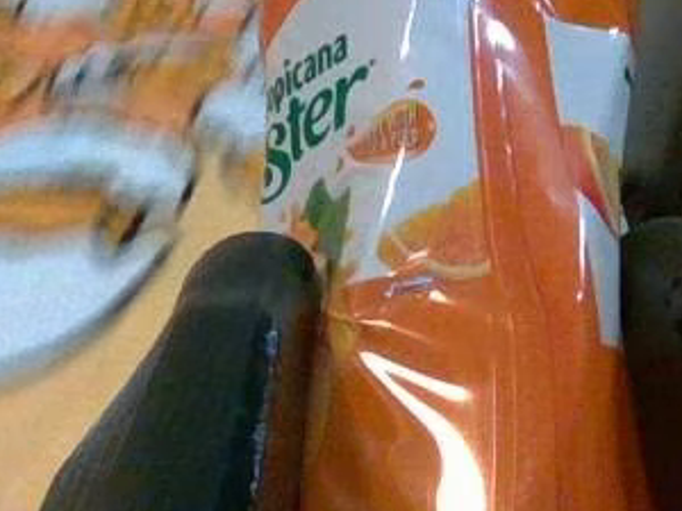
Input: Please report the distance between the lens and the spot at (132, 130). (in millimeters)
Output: About 558 mm from the camera.
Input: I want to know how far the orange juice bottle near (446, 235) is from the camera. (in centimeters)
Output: 9.3 cm from the camera.
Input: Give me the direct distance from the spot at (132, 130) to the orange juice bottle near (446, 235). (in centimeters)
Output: They're about 49.0 cm apart.
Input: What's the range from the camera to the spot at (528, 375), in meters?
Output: It's 0.085 m away.
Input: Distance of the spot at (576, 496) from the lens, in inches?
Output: Roughly 3.2 in.
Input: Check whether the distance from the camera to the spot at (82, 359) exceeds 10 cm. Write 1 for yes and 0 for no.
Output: 1
